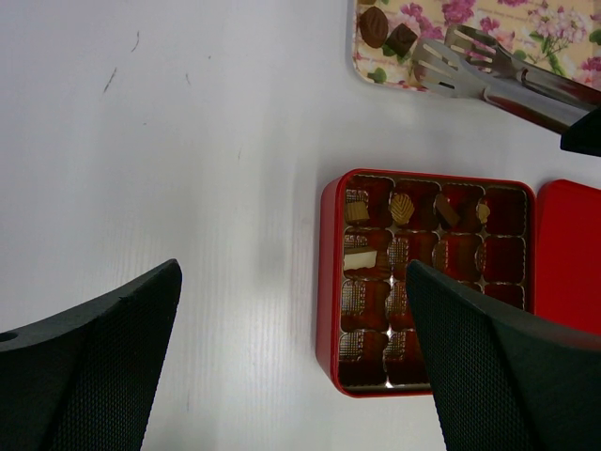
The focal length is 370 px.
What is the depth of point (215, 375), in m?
0.320
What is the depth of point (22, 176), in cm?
29.6
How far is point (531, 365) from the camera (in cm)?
7.0
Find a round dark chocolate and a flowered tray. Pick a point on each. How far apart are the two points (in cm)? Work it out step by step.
Round dark chocolate: at (372, 21), depth ≈ 34.8 cm
Flowered tray: at (554, 35), depth ≈ 39.6 cm
Difference across the image ≈ 20.8 cm
Depth difference = 39.6 − 34.8 = 4.8 cm
Distance = √(difference across the image² + depth difference²) = √(20.8² + 4.8²) = 21.3 cm
